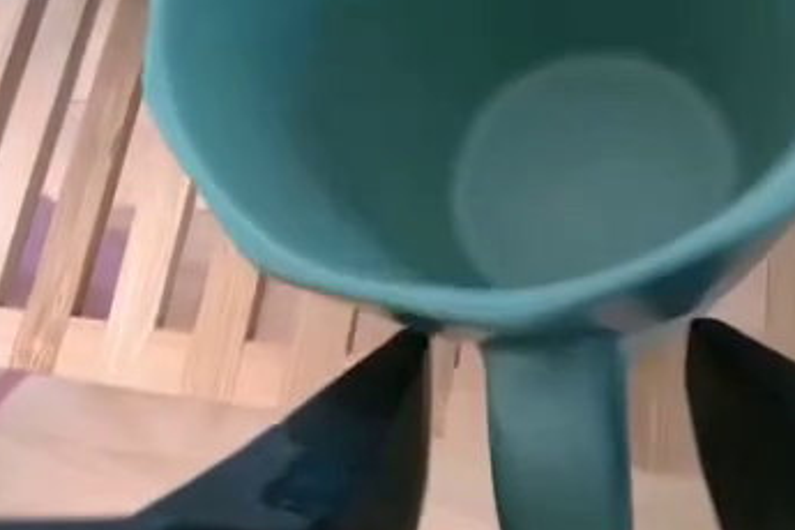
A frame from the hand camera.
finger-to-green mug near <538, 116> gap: 4.9cm.
